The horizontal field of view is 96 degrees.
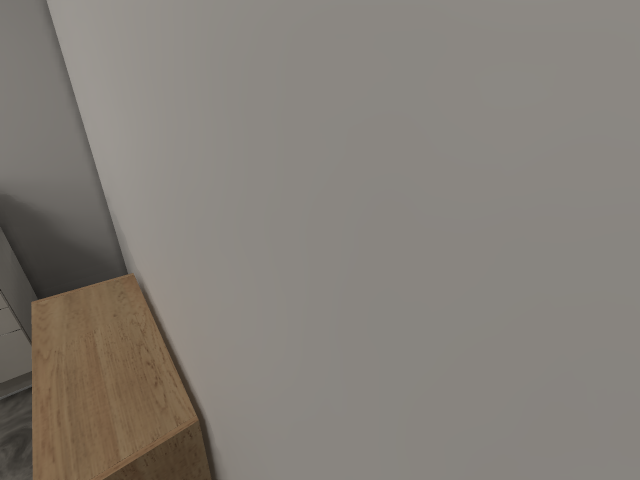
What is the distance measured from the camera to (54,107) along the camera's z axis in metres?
1.323

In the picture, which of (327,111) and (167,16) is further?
(167,16)

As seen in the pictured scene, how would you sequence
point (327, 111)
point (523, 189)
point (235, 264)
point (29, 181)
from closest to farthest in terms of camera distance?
point (523, 189)
point (327, 111)
point (235, 264)
point (29, 181)

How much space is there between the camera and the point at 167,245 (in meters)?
0.523

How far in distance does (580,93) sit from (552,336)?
0.064 m

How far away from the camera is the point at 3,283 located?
3.838 ft

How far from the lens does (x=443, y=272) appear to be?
106 millimetres

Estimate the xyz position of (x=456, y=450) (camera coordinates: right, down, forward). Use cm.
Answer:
(5.8, 9.0, 12.4)

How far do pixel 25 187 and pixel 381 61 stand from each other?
1.916m

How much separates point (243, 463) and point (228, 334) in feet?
1.024

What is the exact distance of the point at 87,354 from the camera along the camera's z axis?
88.5cm

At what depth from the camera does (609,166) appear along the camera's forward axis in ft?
0.217

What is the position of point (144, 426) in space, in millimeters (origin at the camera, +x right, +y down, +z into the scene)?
(-440, 468, 729)

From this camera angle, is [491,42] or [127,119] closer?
[491,42]

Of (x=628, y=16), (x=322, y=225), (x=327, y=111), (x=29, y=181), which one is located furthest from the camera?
(x=29, y=181)

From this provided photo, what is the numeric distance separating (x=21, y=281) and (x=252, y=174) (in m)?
1.871

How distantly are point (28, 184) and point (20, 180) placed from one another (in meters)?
0.031

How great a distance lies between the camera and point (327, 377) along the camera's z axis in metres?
0.194

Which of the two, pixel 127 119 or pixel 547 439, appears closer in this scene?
pixel 547 439

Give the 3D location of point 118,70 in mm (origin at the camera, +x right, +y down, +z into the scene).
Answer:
(-314, -264, 453)

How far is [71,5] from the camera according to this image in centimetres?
66.4

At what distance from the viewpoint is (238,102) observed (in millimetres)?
190

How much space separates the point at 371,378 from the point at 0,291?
1584 mm
